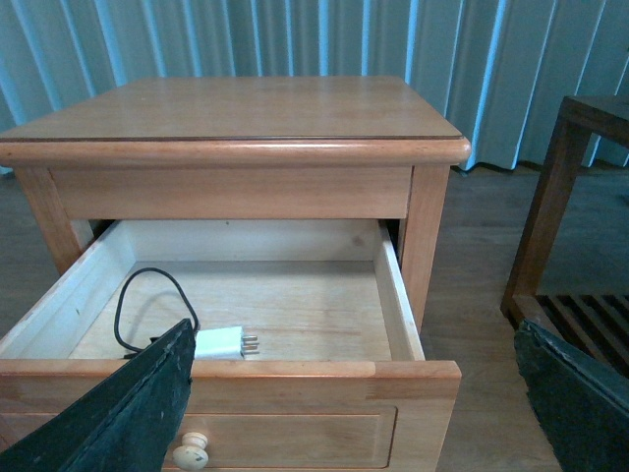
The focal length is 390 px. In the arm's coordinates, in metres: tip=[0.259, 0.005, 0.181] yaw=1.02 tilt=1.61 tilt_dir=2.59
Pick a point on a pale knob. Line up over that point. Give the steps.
Pale knob: at (189, 456)
Where the gripper would land: below the picture
Offset right in the picture ≈ -0.101 m
Offset up in the picture ≈ 0.092 m
Picture right, in the arm's axes = (cos(yaw), sin(yaw)) = (cos(1.02), sin(1.02)) = (0.523, 0.852)
Picture up, in the arm's axes = (-sin(yaw), cos(yaw)) = (-0.852, 0.523)
Move = offset right × picture right + offset up × picture up = -0.101 × (0.523, 0.852) + 0.092 × (-0.852, 0.523) = (-0.131, -0.038) m
Goal = tip + move = (0.259, 0.005) + (-0.131, -0.038) = (0.128, -0.033) m
Length of the move = √((-0.131)² + (-0.038)²) = 0.136 m
Lined up before moving (within 0.02 m)? 0.136 ≥ 0.02, so no
